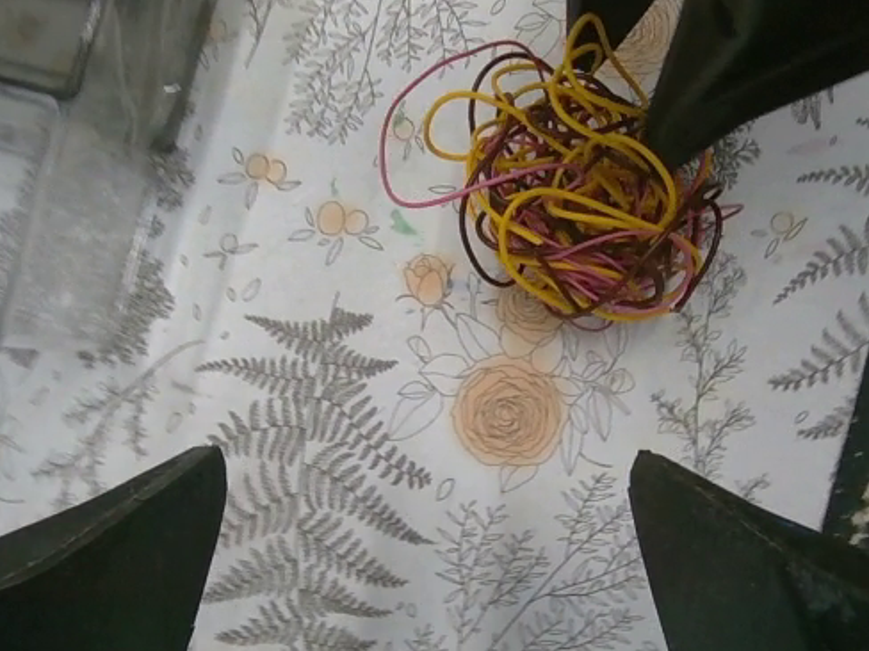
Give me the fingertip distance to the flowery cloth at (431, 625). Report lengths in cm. 12.7 cm in a straight line.
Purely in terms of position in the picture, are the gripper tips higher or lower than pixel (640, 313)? The gripper tips are lower in the picture.
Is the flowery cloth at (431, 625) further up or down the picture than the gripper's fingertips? In the picture, the flowery cloth at (431, 625) appears further down.
